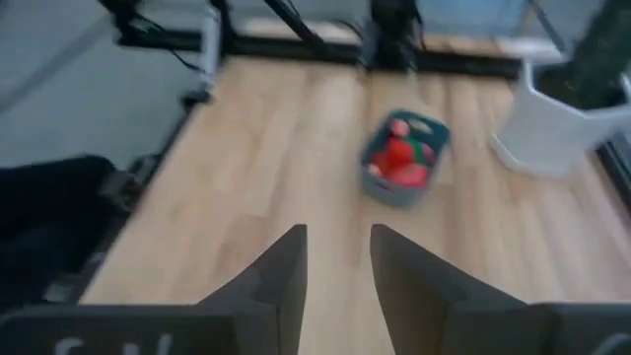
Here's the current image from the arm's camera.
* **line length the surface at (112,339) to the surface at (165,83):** 75.7 centimeters
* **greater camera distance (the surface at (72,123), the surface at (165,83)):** The surface at (72,123)
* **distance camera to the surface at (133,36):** 75.2 centimeters
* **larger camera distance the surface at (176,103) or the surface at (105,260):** The surface at (176,103)
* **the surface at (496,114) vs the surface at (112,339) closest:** The surface at (112,339)
